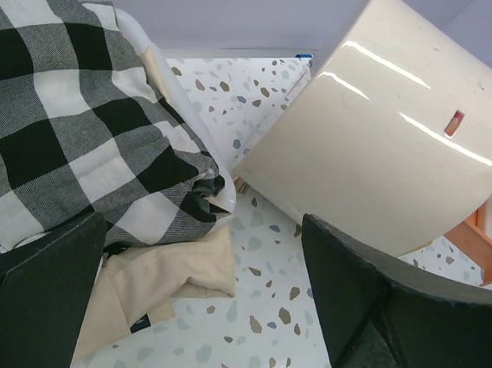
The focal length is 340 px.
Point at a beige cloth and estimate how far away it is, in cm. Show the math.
Pixel: (137, 282)
Edge pixels: (131, 248), (161, 320)
Apparent span = √((161 - 131)² + (320 - 248)²) = 78 px
True span ≈ 5.5 cm
Distance = focal length × true span / apparent span = 340 × 5.5 / 78 = 24.0 cm
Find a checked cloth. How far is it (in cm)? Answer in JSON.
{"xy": [56, 131], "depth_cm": 25.5}
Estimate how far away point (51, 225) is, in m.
0.24
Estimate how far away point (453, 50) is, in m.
0.29
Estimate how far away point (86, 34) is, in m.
0.29
